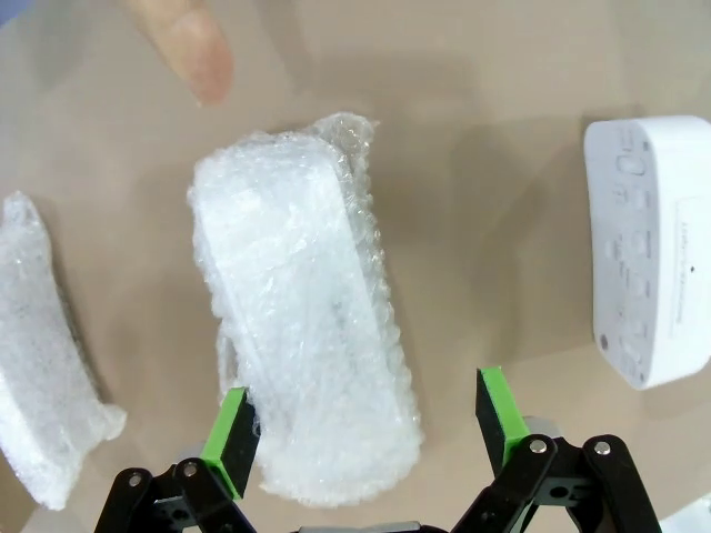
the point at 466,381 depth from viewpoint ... 9.1 in
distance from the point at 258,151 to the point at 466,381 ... 7.0 in
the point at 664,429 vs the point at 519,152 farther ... The point at 664,429
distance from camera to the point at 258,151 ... 4.9 in
